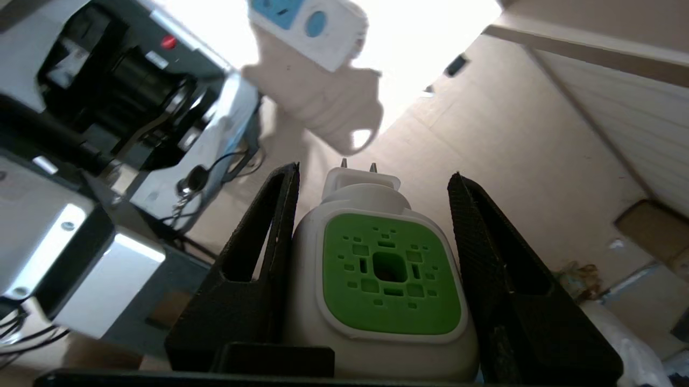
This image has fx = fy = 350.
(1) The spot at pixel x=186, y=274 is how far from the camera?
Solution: 385 mm.
